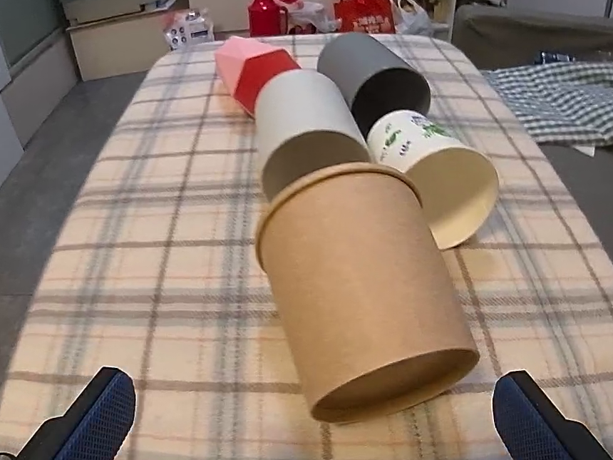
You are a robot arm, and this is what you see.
If the camera's far clipping plane were pulled steadily inward, which of the brown paper cup @ 373,322 or the smooth white cylinder cup @ 306,128 would get clipped first? -> The smooth white cylinder cup.
In a y-up frame laid over the photo, is the y component of the offset vector from the brown paper cup @ 373,322 toward the smooth white cylinder cup @ 306,128 positive or negative? -> Positive.
